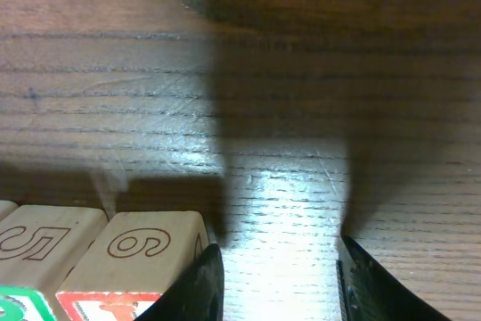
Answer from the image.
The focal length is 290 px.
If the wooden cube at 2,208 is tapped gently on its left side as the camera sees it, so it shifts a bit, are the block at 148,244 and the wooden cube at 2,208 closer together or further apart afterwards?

closer together

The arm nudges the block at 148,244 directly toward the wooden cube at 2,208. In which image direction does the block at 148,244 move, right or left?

left

